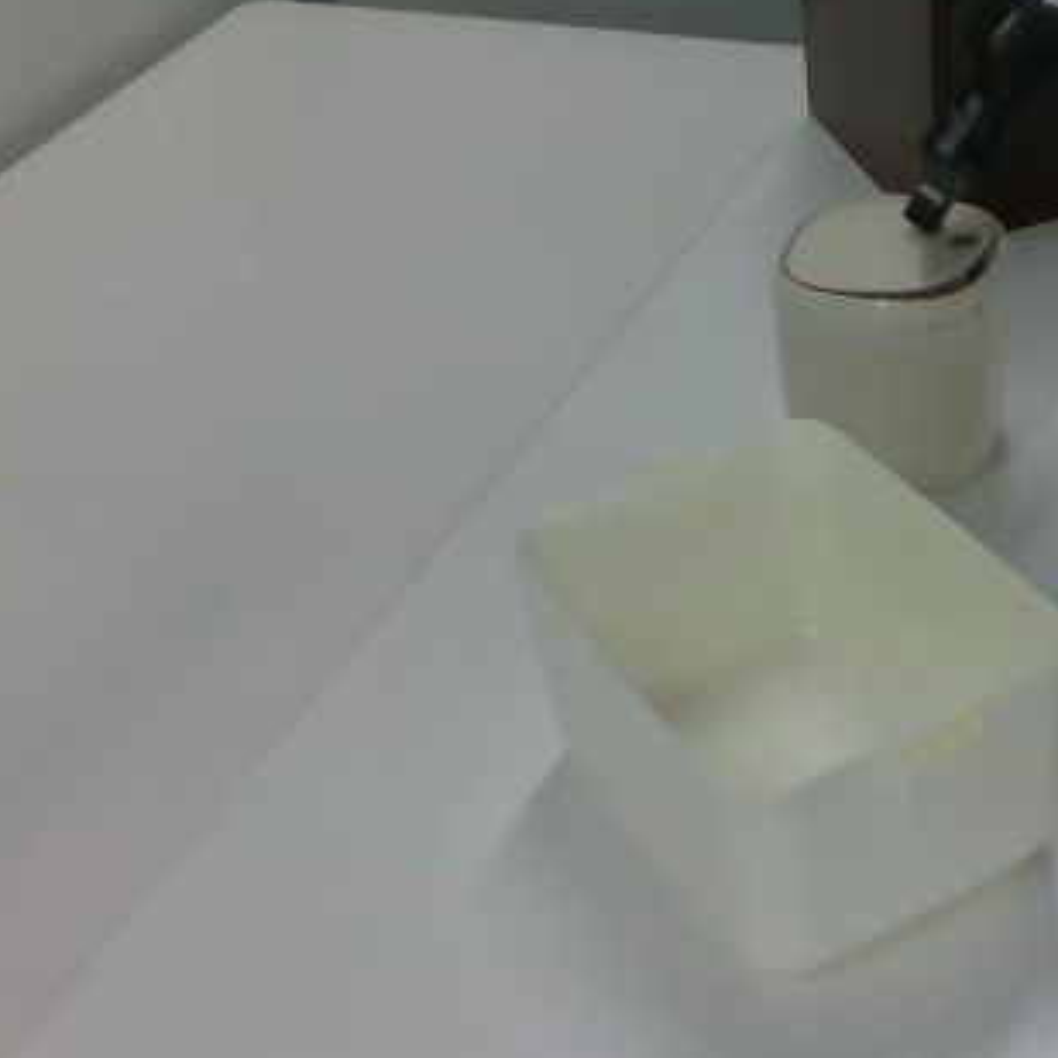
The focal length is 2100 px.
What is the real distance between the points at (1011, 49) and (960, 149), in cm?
5.8
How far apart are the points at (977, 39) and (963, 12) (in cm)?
1.9
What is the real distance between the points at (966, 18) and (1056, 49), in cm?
5.2
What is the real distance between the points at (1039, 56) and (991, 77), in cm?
2.9
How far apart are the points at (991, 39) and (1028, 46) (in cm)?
2.1
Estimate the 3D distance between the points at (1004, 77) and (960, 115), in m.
0.032
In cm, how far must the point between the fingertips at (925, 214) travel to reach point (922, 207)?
1.7
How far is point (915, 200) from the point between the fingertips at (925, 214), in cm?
2.2
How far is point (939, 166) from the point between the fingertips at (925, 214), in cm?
8.5
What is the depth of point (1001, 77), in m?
1.095
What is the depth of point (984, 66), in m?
1.096
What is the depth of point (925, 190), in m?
1.186
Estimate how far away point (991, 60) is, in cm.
109.2
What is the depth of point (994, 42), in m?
1.086
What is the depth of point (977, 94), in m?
1.109
